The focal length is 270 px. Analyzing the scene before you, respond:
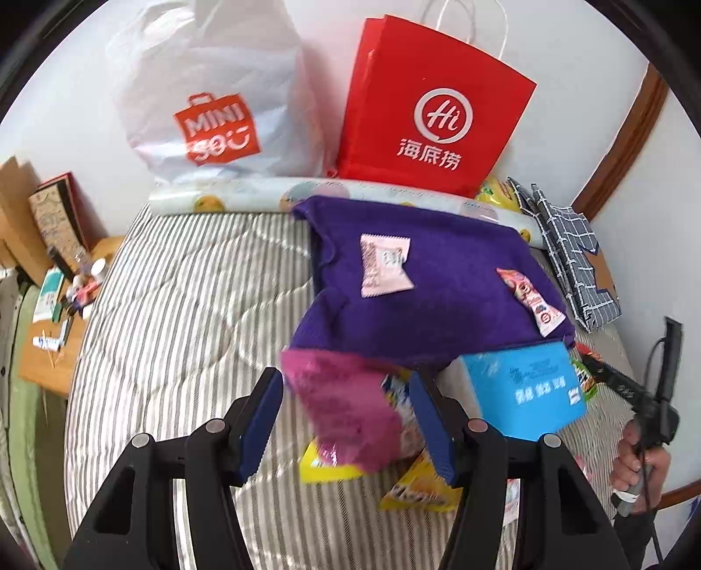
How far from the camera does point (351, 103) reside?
302 mm

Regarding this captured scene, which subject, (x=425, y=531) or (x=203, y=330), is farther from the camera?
(x=203, y=330)

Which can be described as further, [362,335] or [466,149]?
[466,149]

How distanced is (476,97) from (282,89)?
0.799 feet

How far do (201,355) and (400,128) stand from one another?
0.35m

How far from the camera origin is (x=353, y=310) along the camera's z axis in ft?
0.82

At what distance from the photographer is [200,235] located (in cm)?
27.5

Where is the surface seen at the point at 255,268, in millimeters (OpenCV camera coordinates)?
(-92, -37, 264)

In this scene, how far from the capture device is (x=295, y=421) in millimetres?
189

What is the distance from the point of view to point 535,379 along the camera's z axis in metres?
0.18

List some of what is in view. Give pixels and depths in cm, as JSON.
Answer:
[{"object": "purple towel", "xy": [438, 285], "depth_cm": 29.4}, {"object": "pink snack bag", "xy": [351, 408], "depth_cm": 15.1}]

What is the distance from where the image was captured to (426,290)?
0.940 ft

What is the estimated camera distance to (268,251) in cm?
28.2

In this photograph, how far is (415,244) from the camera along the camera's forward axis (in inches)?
12.83

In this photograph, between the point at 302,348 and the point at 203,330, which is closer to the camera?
the point at 302,348

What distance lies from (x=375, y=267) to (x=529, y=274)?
249mm

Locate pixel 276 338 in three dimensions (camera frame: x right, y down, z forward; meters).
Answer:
(-0.060, 0.029, 0.226)

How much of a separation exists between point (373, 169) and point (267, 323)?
0.853 feet
